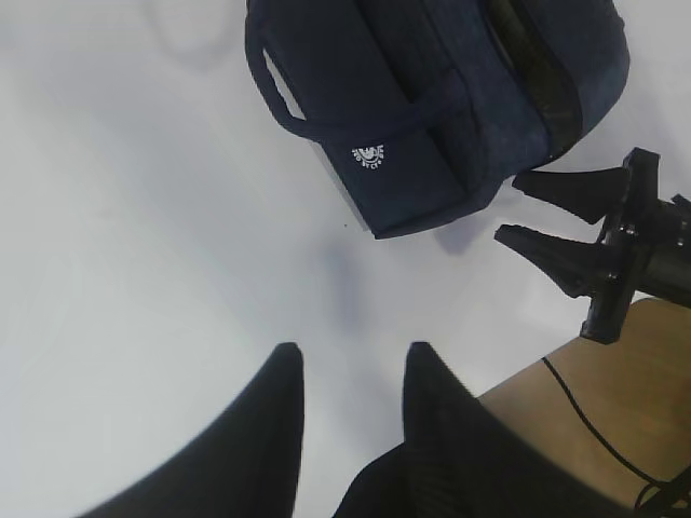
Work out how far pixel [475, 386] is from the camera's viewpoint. Close to 487 millimeters.
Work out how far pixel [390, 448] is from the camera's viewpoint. Close to 459 millimeters.
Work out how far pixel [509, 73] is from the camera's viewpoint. Close to 310 millimeters.
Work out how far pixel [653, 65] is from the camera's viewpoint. Close to 576 millimeters.
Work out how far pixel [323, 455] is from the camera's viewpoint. Close to 443 millimeters.
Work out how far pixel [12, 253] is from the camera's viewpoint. Close to 392 millimeters.
